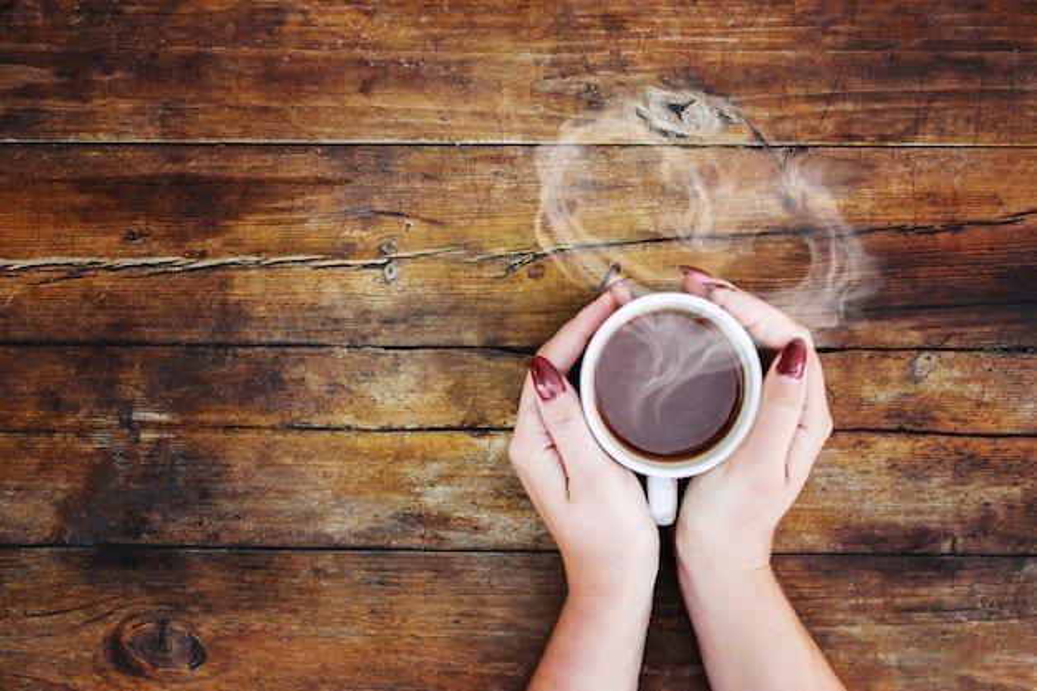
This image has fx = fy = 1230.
The white ceramic cup at column 691, row 458 — how wide is it in reality?
=> 0.09 m
How much distance separates the camera from the white ceramic cup at column 691, row 458?
=> 0.61 m
